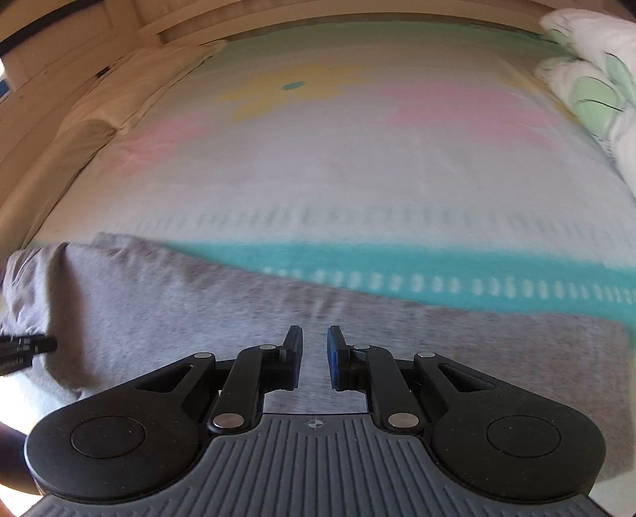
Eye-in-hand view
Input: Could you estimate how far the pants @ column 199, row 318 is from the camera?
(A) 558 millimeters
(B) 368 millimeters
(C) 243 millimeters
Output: C
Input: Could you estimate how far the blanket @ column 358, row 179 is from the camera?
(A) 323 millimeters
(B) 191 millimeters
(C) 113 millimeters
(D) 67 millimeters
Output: A
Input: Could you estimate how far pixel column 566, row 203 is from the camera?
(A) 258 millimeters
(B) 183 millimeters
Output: A
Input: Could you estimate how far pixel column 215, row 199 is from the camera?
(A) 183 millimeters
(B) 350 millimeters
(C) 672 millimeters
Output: B
